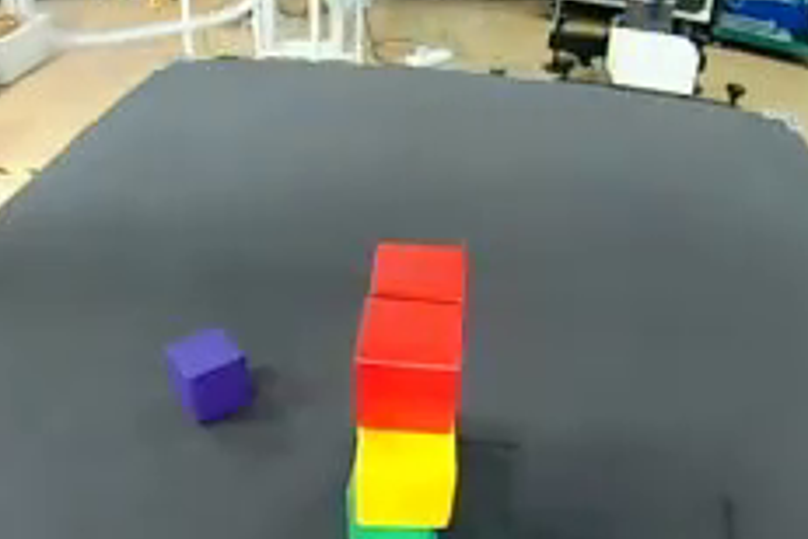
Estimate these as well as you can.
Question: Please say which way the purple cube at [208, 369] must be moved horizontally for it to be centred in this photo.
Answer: right

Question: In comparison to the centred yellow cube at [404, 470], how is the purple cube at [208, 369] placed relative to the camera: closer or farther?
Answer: farther

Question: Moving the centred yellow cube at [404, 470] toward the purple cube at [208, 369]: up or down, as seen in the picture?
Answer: up

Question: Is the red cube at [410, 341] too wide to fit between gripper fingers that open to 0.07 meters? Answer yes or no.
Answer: No

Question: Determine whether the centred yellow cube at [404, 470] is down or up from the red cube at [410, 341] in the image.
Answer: down

